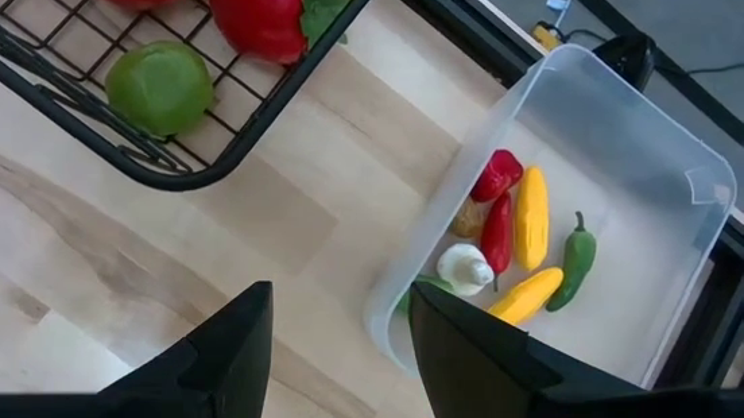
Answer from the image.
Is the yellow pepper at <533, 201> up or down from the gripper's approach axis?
down
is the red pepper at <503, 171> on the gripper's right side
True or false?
True
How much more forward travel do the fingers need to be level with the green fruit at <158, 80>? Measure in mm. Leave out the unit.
123
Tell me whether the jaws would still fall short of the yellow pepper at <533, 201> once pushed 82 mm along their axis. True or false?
True
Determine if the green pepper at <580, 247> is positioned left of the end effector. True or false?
False
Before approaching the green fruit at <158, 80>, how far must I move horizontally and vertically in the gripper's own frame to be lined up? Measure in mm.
left by 83 / up by 49
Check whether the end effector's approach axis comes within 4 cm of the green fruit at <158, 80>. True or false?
False
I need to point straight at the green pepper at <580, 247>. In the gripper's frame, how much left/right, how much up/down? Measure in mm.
right by 156 / down by 49
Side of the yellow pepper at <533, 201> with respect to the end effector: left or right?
right
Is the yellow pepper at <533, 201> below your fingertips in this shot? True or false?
False
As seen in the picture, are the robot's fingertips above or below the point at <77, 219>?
Below
